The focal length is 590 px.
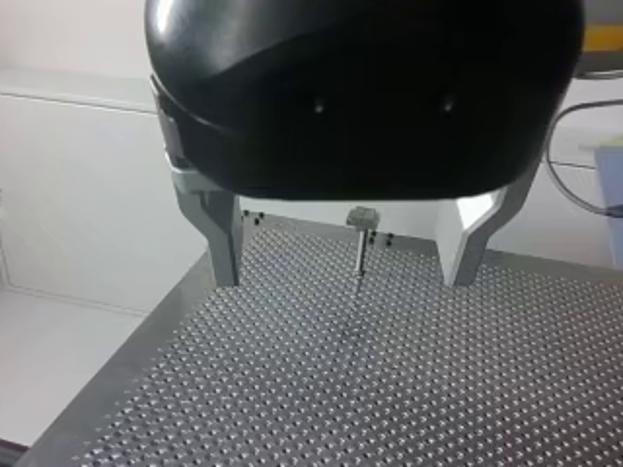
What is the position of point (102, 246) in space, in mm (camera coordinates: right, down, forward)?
(-693, 42, 1945)

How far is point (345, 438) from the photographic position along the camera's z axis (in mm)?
615

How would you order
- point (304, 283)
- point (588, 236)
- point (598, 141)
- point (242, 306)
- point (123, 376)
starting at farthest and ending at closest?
point (598, 141)
point (588, 236)
point (304, 283)
point (242, 306)
point (123, 376)

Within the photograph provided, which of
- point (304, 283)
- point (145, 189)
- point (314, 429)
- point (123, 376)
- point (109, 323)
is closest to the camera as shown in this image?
point (314, 429)

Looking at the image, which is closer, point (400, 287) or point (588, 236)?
point (400, 287)

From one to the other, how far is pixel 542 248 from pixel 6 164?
163.3 cm

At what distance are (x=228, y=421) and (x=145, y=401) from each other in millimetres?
97

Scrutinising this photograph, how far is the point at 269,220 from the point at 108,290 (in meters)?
1.152

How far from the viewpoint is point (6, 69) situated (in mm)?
2025

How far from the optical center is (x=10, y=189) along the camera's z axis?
1.930 metres

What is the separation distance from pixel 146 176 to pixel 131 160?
64 millimetres

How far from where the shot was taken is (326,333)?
30.82 inches

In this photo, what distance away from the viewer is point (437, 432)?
63.5cm

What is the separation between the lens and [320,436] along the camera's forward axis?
24.27 inches

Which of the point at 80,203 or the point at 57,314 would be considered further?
the point at 57,314

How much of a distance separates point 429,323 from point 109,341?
1401 millimetres

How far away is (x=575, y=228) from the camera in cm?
152.6

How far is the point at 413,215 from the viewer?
147.4cm

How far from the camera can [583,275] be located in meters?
0.972

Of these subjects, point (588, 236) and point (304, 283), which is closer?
point (304, 283)

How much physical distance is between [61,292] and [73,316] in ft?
0.333

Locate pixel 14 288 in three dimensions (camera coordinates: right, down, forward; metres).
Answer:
(-1.071, 0.200, 2.112)

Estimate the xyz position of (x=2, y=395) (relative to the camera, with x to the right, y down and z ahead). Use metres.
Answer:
(-0.883, 0.466, 1.666)
